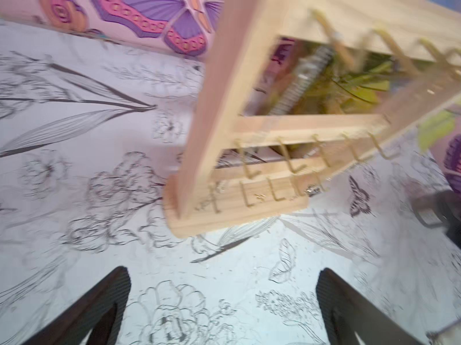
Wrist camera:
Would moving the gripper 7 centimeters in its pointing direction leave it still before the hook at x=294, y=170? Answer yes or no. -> Yes
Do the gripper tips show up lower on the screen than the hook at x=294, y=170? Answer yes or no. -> Yes
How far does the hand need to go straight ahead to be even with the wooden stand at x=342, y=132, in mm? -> 120 millimeters
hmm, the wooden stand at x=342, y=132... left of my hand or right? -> Right
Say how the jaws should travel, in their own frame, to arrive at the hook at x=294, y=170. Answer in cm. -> Right: 9.4 centimeters / down: 3.1 centimeters / forward: 16.9 centimeters
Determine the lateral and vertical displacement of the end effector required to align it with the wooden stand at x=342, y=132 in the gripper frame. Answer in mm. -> Right: 114 millimeters / up: 33 millimeters
